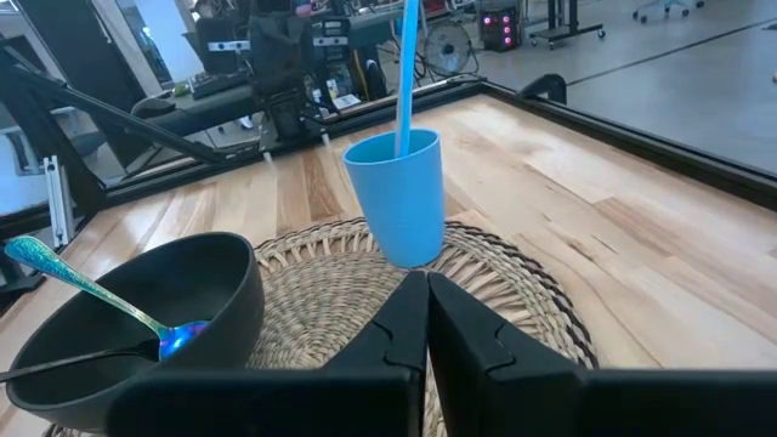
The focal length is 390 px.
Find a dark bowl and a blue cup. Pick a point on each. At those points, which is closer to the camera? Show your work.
Dark bowl: at (192, 281), depth ≈ 32.6 cm
Blue cup: at (397, 182), depth ≈ 29.4 cm
Comparison: 29.4 < 32.6
Closer: blue cup
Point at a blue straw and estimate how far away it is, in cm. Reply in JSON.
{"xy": [410, 62], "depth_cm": 21.9}
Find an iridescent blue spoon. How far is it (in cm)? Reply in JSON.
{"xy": [28, 250], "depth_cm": 29.3}
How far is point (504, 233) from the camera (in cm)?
36.6
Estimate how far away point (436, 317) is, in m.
0.085
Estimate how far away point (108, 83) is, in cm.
420.7
